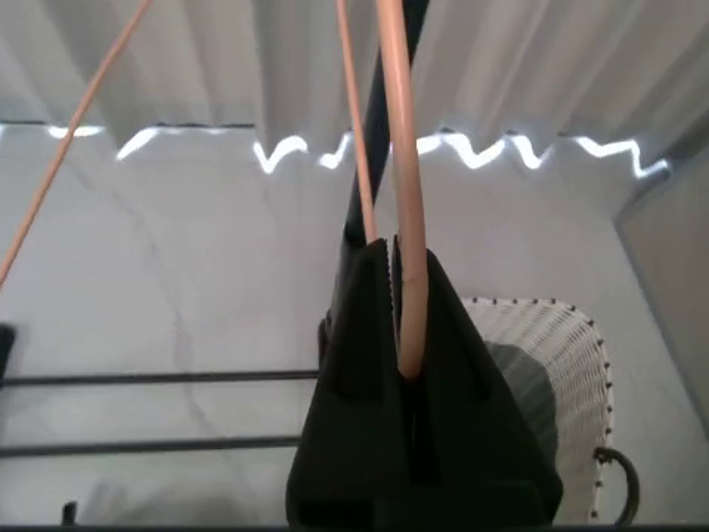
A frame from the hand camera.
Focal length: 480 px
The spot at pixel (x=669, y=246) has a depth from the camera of 122.5 cm.
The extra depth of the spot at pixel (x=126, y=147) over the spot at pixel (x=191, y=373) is 19.7 cm.
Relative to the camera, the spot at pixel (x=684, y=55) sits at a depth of 103.9 cm.
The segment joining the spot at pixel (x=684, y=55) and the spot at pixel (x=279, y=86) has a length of 90.4 cm.
